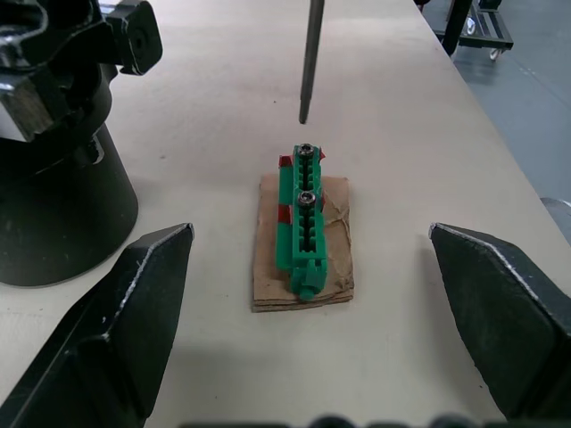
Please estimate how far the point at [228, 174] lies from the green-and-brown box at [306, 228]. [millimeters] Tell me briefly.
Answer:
The distance is about 47 millimetres.
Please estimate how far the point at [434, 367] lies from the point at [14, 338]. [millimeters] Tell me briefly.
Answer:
The distance is about 104 millimetres.
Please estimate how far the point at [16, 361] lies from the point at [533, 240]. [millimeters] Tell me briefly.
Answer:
The distance is about 148 millimetres.
